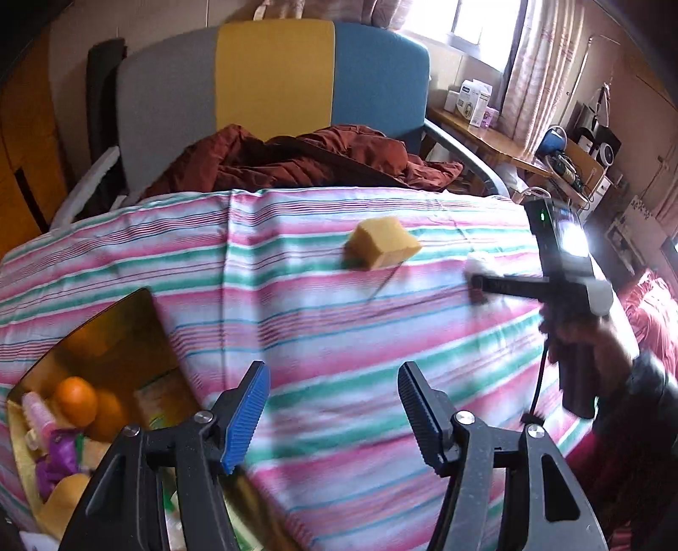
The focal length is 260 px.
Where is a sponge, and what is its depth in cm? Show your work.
Position in the image: (381, 245)
Edge pixels: (360, 222), (400, 262)
Size in the image = √((400 − 360)² + (262 − 222)²) = 57 px
Actual size ≈ 6.8 cm
Depth = focal length × actual size ÷ size in the image = 260 × 6.8 ÷ 57 = 31.0 cm
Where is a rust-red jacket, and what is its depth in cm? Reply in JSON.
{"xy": [305, 156], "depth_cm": 45.5}
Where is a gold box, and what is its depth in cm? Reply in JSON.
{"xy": [127, 322], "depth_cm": 19.8}
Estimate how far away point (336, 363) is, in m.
0.23
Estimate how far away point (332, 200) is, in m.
0.38
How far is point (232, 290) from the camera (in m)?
0.26
